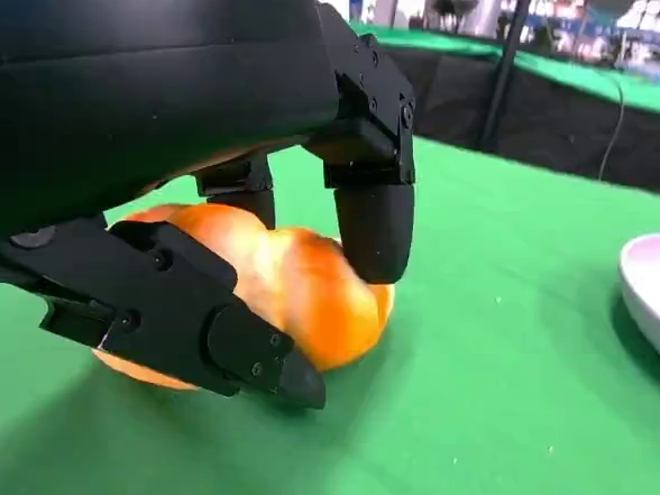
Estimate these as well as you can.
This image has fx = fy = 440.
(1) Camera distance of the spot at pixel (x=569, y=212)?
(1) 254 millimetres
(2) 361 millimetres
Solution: (2)
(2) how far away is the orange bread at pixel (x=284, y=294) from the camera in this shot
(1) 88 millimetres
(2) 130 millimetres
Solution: (2)
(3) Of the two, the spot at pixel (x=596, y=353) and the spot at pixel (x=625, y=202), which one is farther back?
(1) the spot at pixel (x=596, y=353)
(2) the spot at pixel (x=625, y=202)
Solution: (2)
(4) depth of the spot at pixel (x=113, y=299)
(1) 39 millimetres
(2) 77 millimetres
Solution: (2)
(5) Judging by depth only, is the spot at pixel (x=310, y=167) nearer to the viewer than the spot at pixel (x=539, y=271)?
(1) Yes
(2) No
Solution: (2)
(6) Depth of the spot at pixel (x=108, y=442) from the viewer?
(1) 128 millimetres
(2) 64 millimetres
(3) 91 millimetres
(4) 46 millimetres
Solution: (1)
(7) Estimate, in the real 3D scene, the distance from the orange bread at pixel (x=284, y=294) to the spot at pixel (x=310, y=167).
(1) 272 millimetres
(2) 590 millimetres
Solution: (1)
